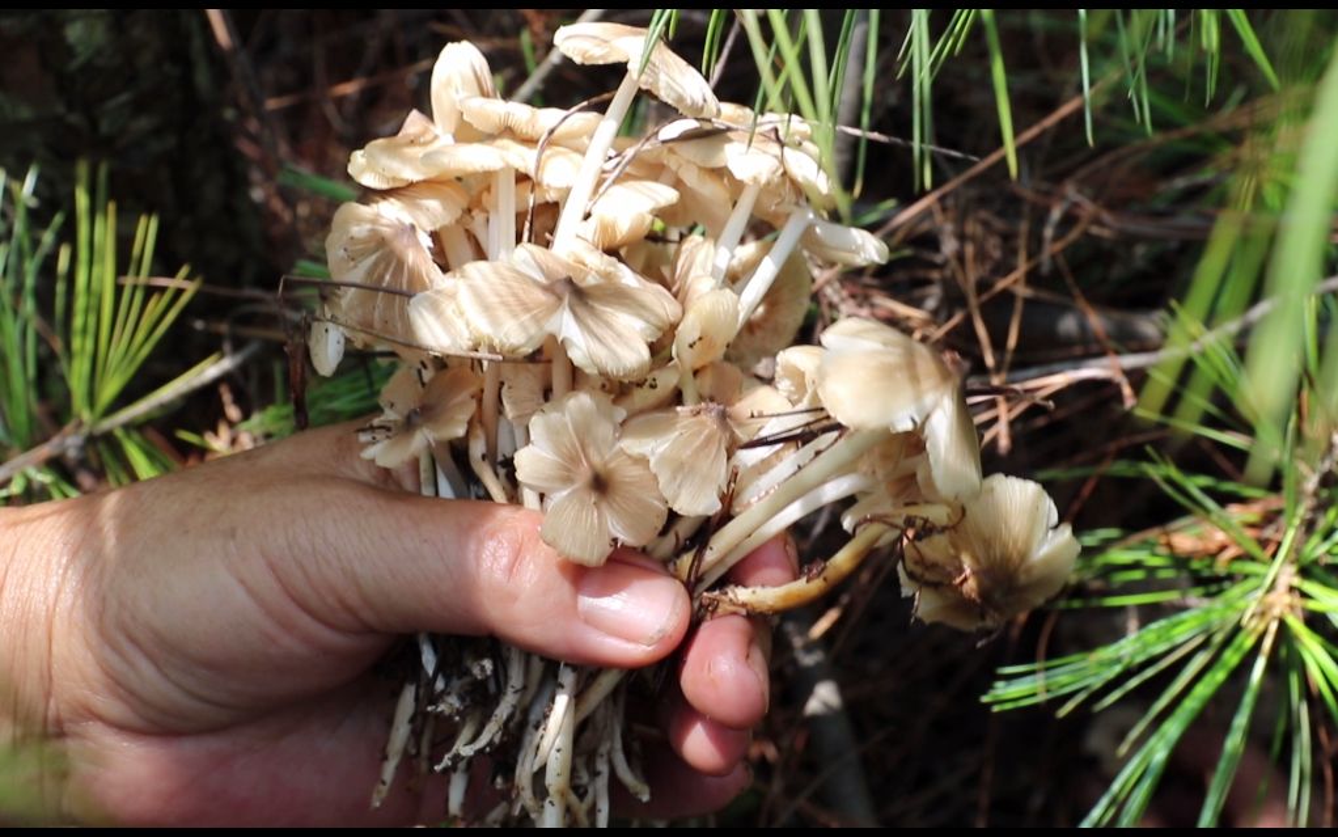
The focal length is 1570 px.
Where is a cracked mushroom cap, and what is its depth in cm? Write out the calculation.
Location: (902, 398)
Endpoints: (829, 328), (979, 474)
Apparent size = √((979 − 829)² + (474 − 328)²) = 209 px
Real size ≈ 3.5 cm
Depth = focal length × real size ÷ apparent size = 1570 × 3.5 ÷ 209 = 26.3 cm
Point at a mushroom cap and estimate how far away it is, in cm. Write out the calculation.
Location: (993, 557)
Endpoints: (917, 608), (1057, 515)
Apparent size = √((1057 − 917)² + (608 − 515)²) = 168 px
Real size ≈ 3.1 cm
Depth = focal length × real size ÷ apparent size = 1570 × 3.1 ÷ 168 = 29.0 cm
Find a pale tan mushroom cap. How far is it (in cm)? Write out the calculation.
Location: (564, 311)
Endpoints: (461, 287), (664, 330)
Apparent size = √((664 − 461)² + (330 − 287)²) = 208 px
Real size ≈ 3.6 cm
Depth = focal length × real size ÷ apparent size = 1570 × 3.6 ÷ 208 = 27.2 cm
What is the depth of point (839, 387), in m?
0.259
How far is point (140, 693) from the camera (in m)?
0.322
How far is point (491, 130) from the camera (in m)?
0.291
